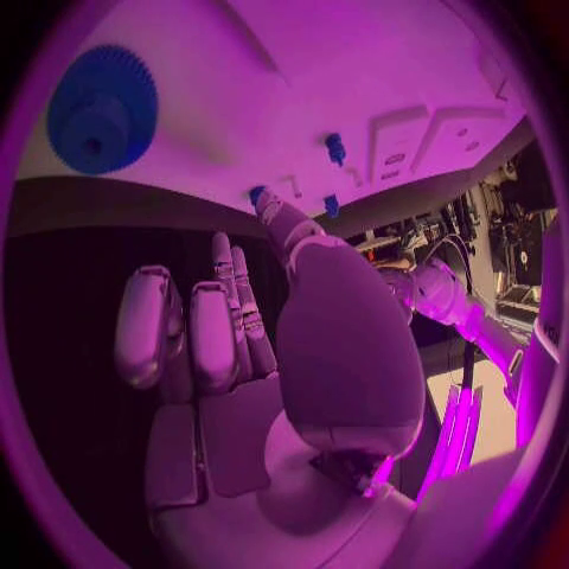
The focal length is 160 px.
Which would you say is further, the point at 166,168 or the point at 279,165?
the point at 279,165

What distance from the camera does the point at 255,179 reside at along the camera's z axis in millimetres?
146

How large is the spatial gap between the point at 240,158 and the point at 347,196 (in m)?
0.187

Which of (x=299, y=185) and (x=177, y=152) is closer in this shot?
(x=177, y=152)

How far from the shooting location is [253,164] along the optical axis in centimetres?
12.4

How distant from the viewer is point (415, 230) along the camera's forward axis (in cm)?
100.3

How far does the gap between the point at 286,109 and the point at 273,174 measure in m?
0.068

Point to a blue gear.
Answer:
(102,112)

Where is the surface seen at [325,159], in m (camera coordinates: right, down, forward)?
(0.045, -0.100, 0.137)

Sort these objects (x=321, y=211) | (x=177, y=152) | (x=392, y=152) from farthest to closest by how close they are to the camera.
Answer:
1. (x=321, y=211)
2. (x=392, y=152)
3. (x=177, y=152)

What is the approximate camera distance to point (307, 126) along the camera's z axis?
0.095 metres

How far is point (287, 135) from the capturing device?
0.102m

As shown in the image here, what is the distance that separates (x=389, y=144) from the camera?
0.106 metres

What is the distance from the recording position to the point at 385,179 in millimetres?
174

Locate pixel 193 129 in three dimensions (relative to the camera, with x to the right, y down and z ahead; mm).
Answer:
(-54, -78, 73)

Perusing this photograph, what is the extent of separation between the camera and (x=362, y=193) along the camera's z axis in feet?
0.748

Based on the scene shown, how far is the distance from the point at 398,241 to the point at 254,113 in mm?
1675

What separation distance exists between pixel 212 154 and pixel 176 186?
0.046 m
